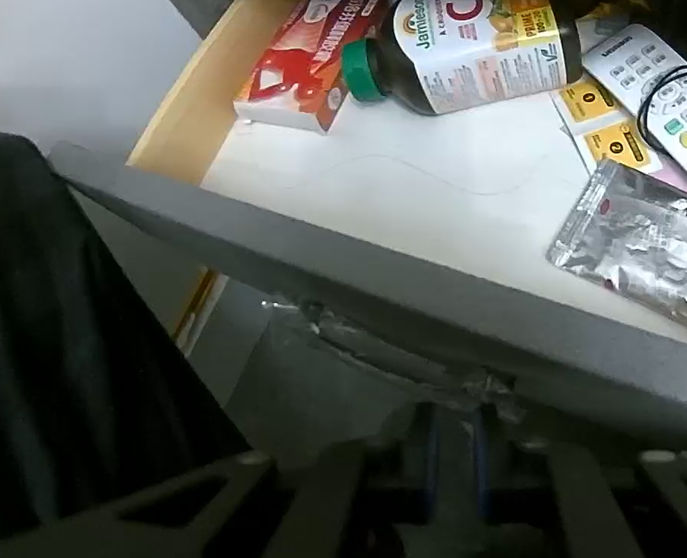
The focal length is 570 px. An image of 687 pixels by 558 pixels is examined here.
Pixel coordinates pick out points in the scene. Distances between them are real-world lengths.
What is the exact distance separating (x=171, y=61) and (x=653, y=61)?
0.462 m

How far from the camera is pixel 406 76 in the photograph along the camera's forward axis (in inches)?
12.08

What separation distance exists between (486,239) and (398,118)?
0.100 meters

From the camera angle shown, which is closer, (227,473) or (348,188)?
(227,473)

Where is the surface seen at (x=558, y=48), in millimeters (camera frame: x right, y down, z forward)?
(111, -126, 272)

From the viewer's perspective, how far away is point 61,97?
0.458 metres

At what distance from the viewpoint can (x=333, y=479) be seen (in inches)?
3.15

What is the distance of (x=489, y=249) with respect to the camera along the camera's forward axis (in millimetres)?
291

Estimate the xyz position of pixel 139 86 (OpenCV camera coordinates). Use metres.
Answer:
(-0.213, -0.191, 0.525)

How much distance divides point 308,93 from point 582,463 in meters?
0.323

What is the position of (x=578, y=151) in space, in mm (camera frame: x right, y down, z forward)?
(127, -72, 286)

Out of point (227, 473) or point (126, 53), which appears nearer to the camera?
point (227, 473)

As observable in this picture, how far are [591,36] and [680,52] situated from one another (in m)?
0.058

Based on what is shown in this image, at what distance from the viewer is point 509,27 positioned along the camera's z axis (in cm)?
27.6

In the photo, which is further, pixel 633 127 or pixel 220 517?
pixel 633 127

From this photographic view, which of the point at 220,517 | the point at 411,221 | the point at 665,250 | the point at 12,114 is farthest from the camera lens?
the point at 12,114

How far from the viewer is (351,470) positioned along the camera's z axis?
8.3 cm

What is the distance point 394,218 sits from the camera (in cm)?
32.1

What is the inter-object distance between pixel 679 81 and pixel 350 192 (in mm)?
201

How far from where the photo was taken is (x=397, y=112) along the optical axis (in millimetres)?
340

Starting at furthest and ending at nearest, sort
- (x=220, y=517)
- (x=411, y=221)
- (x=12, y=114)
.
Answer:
(x=12, y=114), (x=411, y=221), (x=220, y=517)

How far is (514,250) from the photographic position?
0.935 ft

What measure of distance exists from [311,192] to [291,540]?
0.301 metres
